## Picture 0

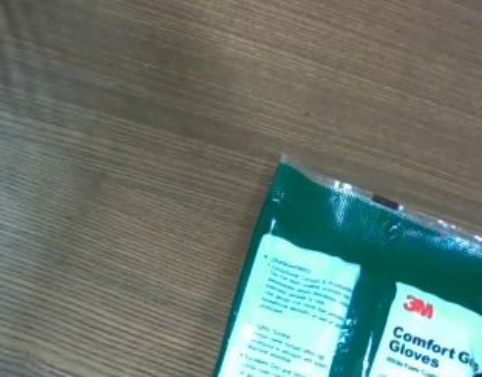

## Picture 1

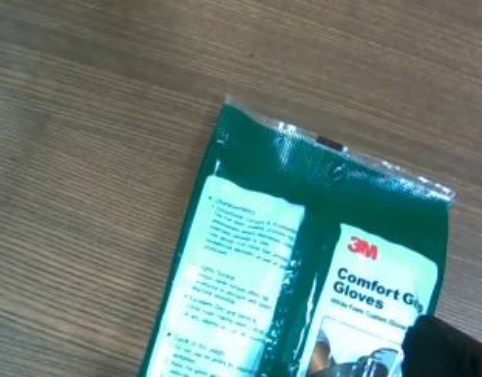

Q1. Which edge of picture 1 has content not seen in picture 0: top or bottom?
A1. Bottom.

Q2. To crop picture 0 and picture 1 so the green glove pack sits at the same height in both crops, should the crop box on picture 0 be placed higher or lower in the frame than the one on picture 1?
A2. Lower.

